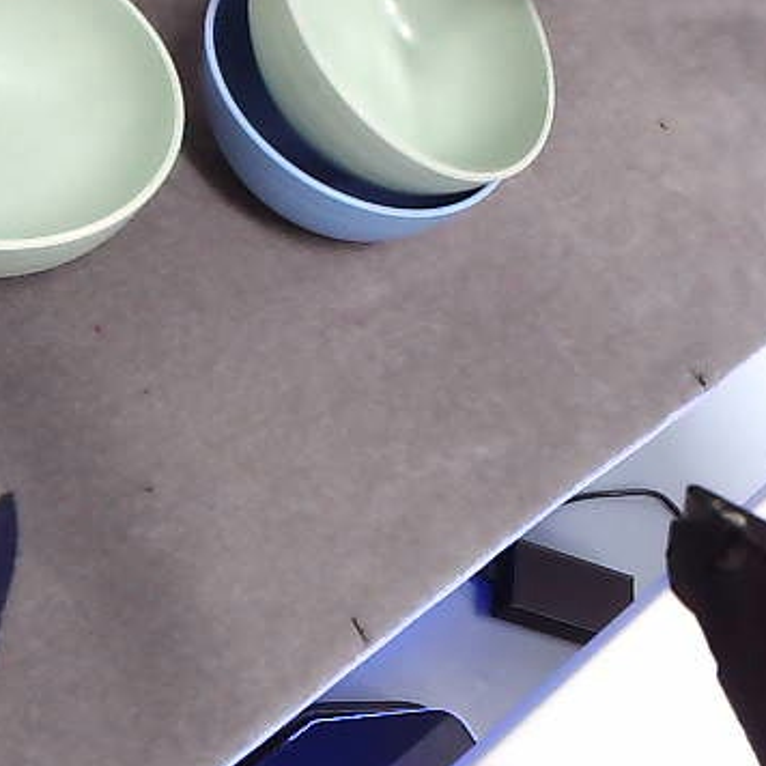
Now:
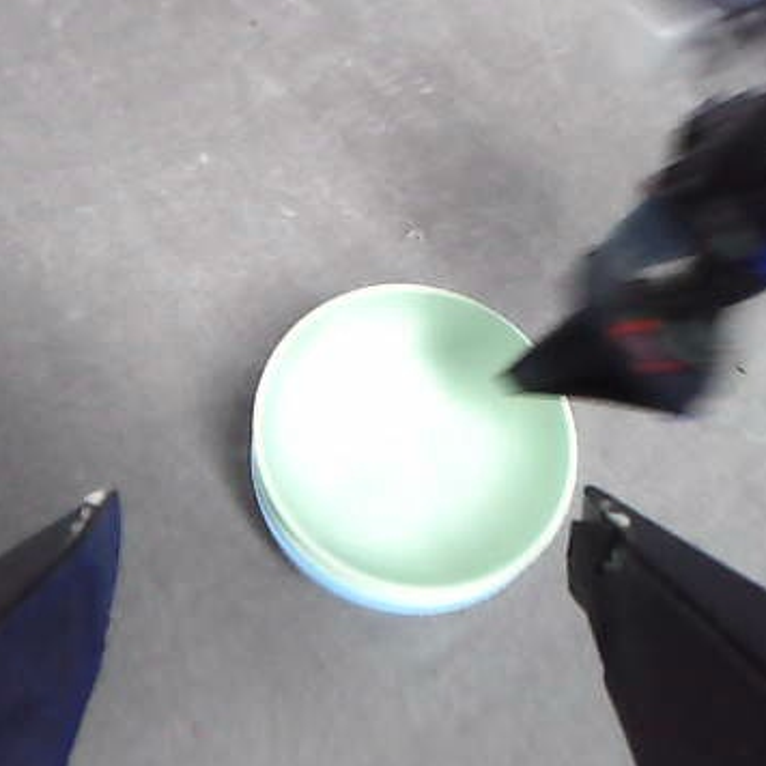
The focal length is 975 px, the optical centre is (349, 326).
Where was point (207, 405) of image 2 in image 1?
hidden
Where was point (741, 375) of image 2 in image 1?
[662, 129]
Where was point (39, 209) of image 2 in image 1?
out of view
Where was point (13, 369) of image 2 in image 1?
out of view
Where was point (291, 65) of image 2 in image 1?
out of view
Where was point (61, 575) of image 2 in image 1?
on the gripper
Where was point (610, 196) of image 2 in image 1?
out of view
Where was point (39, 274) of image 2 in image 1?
out of view
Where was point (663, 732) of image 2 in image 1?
on the gripper
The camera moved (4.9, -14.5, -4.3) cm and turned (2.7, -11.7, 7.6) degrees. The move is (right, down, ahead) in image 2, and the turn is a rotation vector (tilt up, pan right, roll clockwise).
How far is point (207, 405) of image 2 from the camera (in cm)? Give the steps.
In image 1: hidden, so can't triangulate
Depth by eye ~ 49.3 cm
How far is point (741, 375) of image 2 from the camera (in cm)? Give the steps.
In image 1: (662, 129)
Lens distortion: small
Corrected for the turn = (662, 129) rotated by (-2.7, 11.7, -7.6) degrees = (866, 104)
Disparity in y = 104 - 375 = -271 px
Pixels from centre = 104 - 326 = -222 px
Depth = (focal length * move down - pixels from centre * move ahead) / disparity = (975 * (-14.5) - (-222) * (-4.3)) / (-271) = (-14137.5 - 954.6) / (-271) = -15092.1 / (-271) = 55.7 cm
